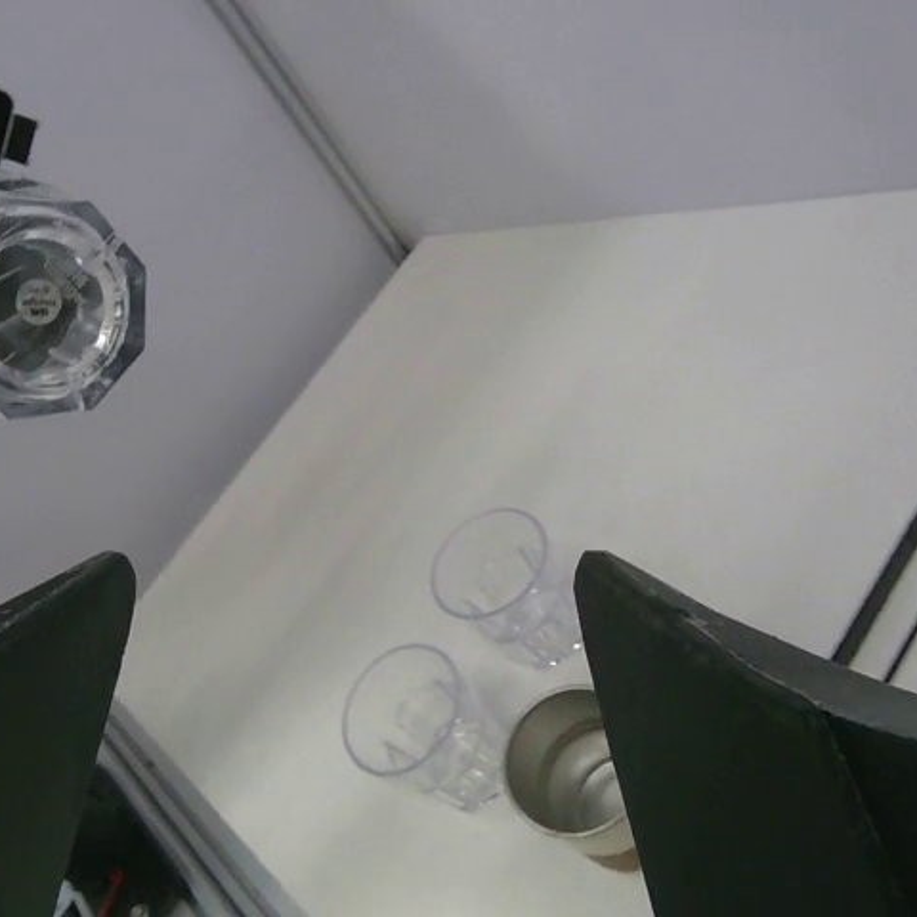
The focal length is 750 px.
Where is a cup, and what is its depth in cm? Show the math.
Position in the image: (497, 577)
Edges: (465, 524), (551, 665)
Span in the image = √((551 - 465)² + (665 - 524)²) = 165 px
True span ≈ 11.2 cm
Depth = focal length × true span / span in the image = 750 × 11.2 / 165 = 50.9 cm
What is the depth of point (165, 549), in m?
0.953
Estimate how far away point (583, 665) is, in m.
0.497
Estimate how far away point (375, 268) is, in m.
1.074
